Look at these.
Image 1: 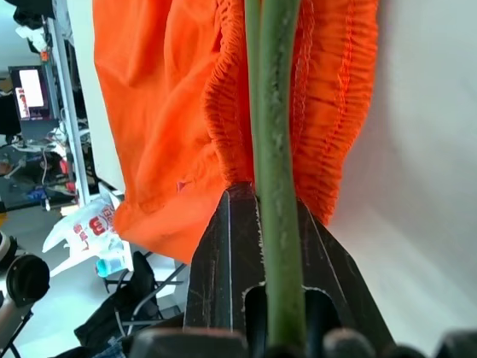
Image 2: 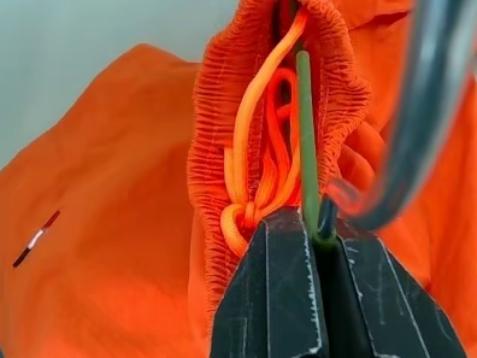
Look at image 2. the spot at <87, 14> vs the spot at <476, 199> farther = the spot at <87, 14>
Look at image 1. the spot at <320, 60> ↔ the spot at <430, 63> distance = 3.2 cm
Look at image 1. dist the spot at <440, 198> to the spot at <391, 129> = 2.7 cm
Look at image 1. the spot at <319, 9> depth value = 9.5 cm
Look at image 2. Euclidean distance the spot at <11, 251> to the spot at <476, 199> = 23.3 cm
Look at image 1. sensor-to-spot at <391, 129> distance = 10.6 cm
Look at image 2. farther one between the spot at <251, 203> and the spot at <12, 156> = the spot at <12, 156>
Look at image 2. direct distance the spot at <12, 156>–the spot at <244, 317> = 25.7 cm
